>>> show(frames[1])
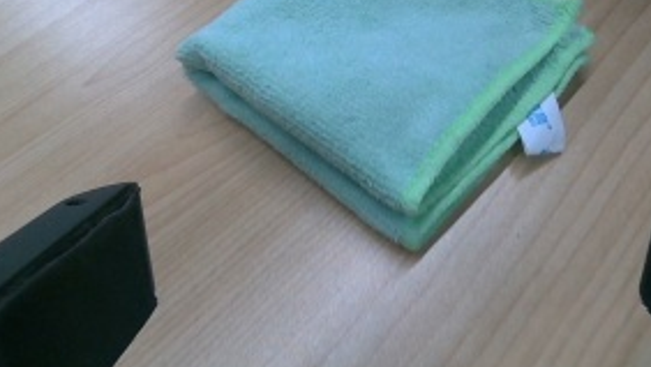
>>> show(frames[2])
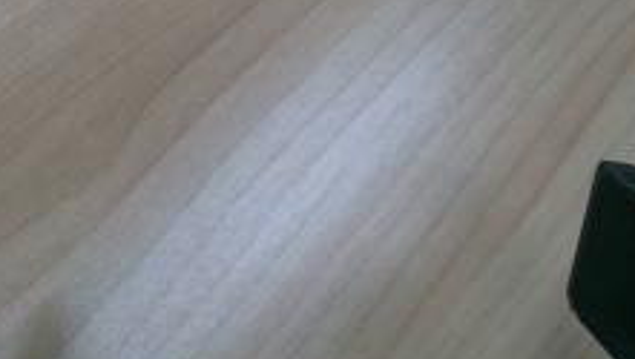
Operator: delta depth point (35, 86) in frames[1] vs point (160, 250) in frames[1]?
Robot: 0.049 m
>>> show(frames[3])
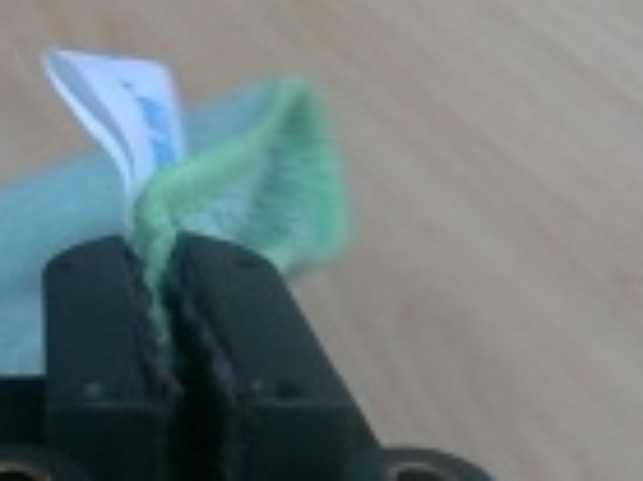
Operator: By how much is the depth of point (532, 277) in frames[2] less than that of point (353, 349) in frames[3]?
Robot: 0.122 m
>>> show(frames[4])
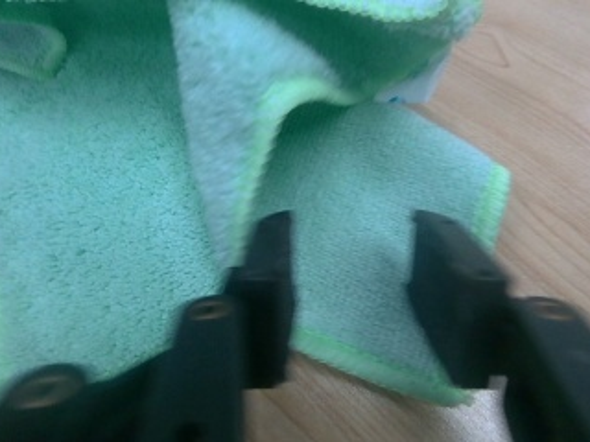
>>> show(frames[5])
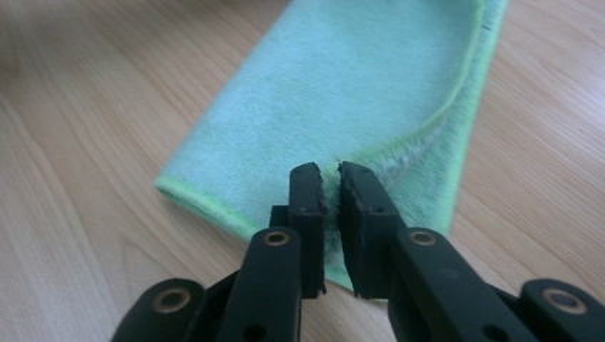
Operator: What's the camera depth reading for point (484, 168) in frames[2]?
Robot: 0.137 m
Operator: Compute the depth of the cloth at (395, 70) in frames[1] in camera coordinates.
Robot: 0.182 m
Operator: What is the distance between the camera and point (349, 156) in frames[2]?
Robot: 0.134 m
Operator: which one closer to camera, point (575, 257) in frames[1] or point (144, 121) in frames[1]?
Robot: point (575, 257) in frames[1]
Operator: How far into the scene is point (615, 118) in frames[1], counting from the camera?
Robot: 0.194 m
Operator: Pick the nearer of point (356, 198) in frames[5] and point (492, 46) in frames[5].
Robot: point (356, 198) in frames[5]
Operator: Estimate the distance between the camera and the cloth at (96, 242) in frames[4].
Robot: 0.122 m
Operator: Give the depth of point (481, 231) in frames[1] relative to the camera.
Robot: 0.174 m
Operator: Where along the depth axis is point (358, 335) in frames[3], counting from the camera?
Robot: 0.251 m
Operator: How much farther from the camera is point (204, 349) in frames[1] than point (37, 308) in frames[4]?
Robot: 0.051 m
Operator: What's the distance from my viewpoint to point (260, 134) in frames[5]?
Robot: 0.159 m
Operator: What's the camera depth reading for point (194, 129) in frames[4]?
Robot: 0.116 m
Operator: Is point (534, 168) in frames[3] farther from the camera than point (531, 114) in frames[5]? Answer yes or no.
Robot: yes
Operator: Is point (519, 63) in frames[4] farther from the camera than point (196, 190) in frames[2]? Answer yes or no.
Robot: yes
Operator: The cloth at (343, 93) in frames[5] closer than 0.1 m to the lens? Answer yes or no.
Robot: no
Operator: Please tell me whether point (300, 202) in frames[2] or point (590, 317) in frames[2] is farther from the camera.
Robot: point (300, 202) in frames[2]
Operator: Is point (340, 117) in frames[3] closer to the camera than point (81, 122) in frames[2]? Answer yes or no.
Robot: no
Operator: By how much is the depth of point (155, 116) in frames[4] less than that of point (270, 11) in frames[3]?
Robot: 0.164 m
